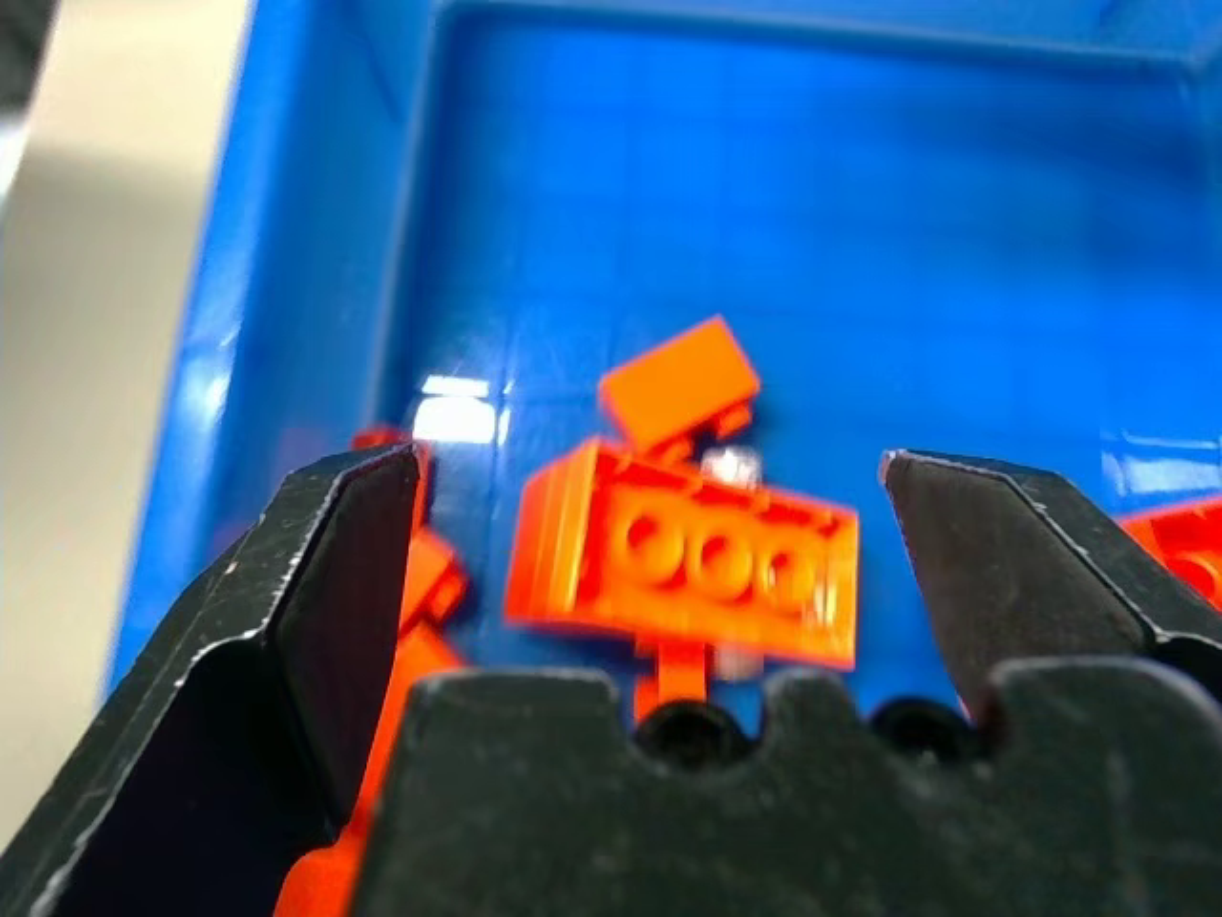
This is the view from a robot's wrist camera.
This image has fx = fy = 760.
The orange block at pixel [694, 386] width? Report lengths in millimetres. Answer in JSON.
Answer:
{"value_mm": 19}
